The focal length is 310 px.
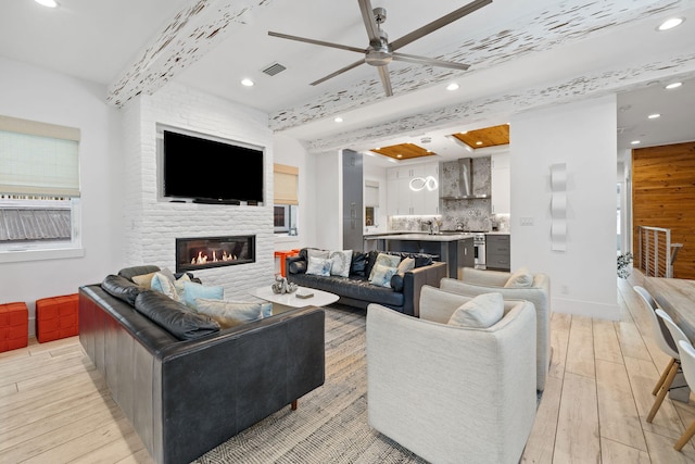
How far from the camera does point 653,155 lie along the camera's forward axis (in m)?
6.73

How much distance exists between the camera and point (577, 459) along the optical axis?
5.46 ft

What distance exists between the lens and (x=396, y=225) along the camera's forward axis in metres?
9.52

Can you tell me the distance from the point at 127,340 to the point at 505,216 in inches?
315

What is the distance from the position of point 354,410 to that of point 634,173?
845 cm

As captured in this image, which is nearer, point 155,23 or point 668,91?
point 155,23

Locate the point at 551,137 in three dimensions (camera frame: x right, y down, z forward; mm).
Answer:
(2739, -1271, 4156)

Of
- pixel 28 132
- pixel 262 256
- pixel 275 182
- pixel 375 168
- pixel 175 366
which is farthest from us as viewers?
pixel 375 168

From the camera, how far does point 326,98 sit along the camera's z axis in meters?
4.36

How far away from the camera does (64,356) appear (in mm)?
2959

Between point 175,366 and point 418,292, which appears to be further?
point 418,292

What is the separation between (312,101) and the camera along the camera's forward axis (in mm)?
4543

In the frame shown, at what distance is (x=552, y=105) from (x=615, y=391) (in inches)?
137

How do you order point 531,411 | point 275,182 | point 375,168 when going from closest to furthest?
point 531,411 → point 275,182 → point 375,168

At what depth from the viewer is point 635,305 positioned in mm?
4363

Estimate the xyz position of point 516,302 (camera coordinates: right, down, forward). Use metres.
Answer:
(1.02, 0.43, 1.87)

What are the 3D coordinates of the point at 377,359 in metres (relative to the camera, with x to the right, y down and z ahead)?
(0.17, 0.71, 1.73)

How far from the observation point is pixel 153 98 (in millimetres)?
3912

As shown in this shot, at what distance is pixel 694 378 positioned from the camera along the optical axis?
138 cm

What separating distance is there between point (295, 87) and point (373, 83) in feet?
3.60

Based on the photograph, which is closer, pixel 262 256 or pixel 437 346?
pixel 437 346

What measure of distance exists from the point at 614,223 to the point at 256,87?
4.92 metres

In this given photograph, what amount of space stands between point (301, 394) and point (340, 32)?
10.1 feet
